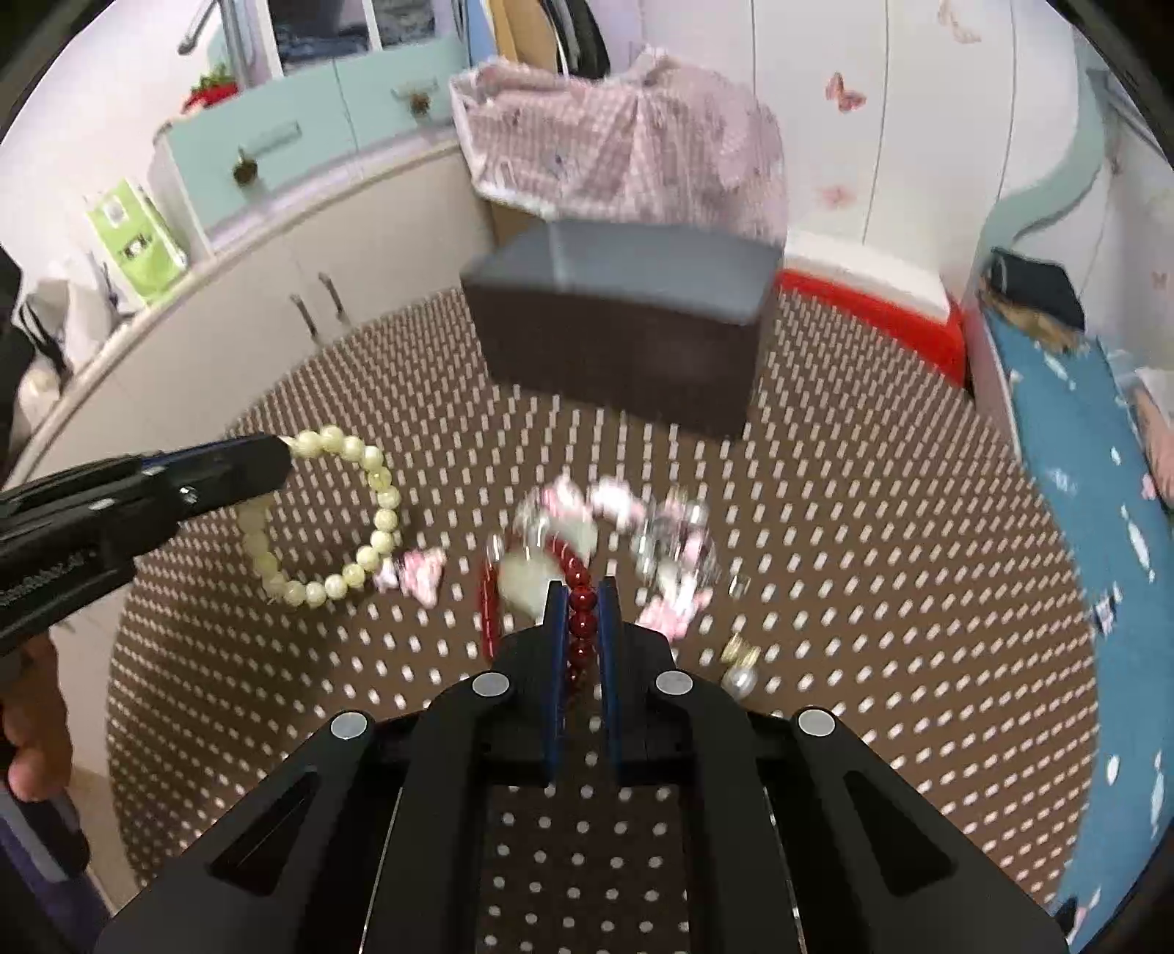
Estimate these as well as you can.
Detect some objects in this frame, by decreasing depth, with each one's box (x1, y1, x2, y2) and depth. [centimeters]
- pink checkered cloth: [451, 50, 787, 245]; 63.4 cm
- dark brown box: [462, 220, 782, 438]; 16.8 cm

